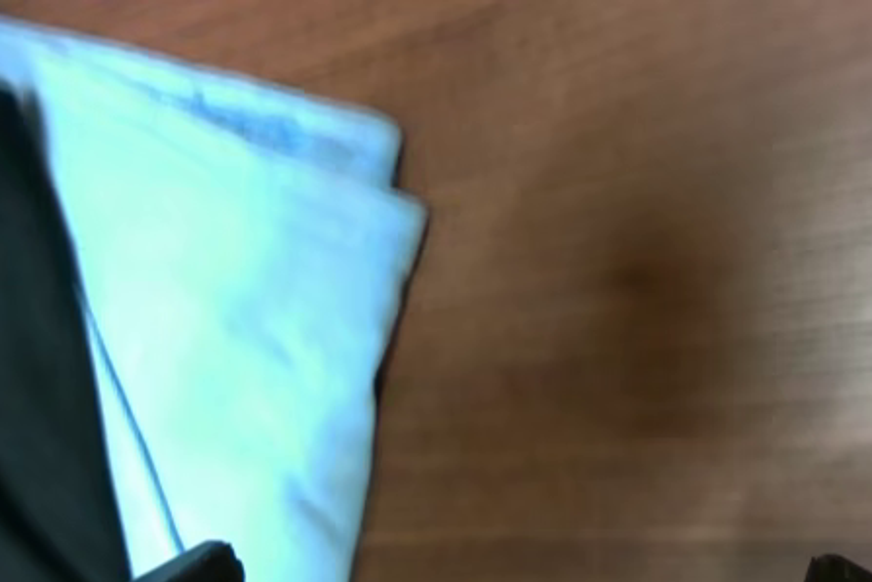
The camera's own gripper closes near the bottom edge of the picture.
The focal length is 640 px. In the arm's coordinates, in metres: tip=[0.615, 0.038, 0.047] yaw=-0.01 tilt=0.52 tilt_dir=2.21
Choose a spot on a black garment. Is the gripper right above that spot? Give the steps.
Black garment: pixel (8, 524)
Going straight down, the gripper lands at: (593, 496)
Offset right in the picture: about -0.174 m
Offset up in the picture: about -0.023 m
Picture right, in the arm's axes = (cos(yaw), sin(yaw)) = (cos(-0.01), sin(-0.01)) = (1.000, -0.010)
Picture up, in the arm's axes = (-sin(yaw), cos(yaw)) = (0.010, 1.000)
Move = offset right * picture right + offset up * picture up = -0.174 * (1.000, -0.010) + (-0.023) * (0.010, 1.000) = (-0.174, -0.021) m
Target = tip + move = (0.615, 0.038) + (-0.174, -0.021) = (0.441, 0.017) m
Length of the move = sqrt((-0.174)^2 + (-0.021)^2) = 0.175 m
Lined up (within 0.02 m)? 0.175 >= 0.02, so no
